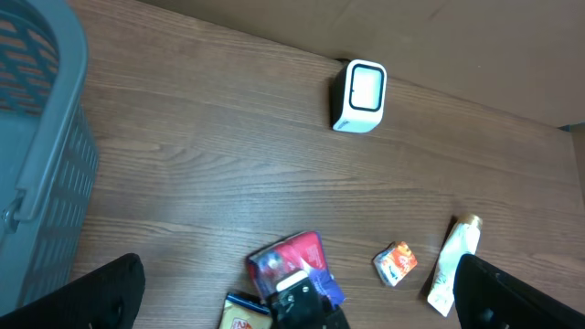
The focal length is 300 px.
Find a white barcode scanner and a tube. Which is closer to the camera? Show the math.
White barcode scanner: pixel (358, 88), depth ~ 55.5 cm
Tube: pixel (462, 241), depth ~ 62.8 cm
Comparison: 55.5 < 62.8
Closer to the camera: white barcode scanner
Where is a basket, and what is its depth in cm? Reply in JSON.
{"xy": [47, 142], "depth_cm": 20.1}
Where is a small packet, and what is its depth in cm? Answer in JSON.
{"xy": [395, 260], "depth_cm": 57.1}
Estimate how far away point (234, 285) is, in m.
0.478
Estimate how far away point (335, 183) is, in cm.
58.5
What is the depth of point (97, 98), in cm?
45.9
